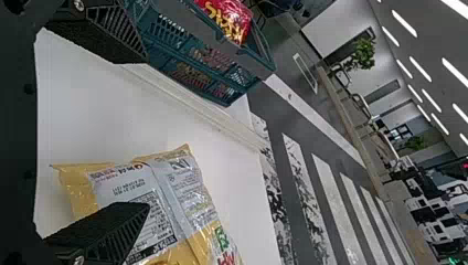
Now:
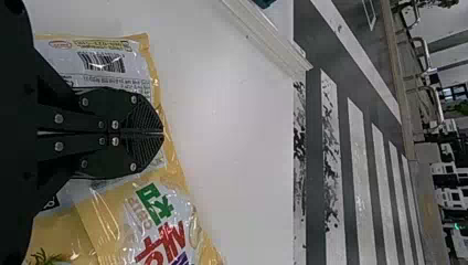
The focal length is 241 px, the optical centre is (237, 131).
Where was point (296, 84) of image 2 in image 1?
[263, 150]
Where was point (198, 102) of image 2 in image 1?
hidden
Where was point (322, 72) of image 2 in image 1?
[284, 135]
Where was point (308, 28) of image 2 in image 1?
[263, 101]
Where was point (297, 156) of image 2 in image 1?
[279, 218]
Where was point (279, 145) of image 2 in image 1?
[258, 207]
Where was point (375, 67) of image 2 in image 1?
[328, 123]
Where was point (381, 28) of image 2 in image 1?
[324, 90]
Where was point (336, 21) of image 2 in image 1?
[285, 92]
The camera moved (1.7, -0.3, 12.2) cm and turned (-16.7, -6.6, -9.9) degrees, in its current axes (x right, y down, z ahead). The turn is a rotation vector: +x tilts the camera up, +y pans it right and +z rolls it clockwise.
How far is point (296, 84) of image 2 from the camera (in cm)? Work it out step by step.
Match in image 1: (263, 150)
Lens distortion: small
Corrected for the turn = (263, 150) rotated by (16.7, 6.6, 9.9) degrees = (295, 86)
Shift in y = 86 − 84 = 2 px, too small to triangulate
Estimated depth ≈ 211.6 cm
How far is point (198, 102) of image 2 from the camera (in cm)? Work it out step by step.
Match in image 1: hidden, so can't triangulate
Estimated depth ≈ 29.8 cm
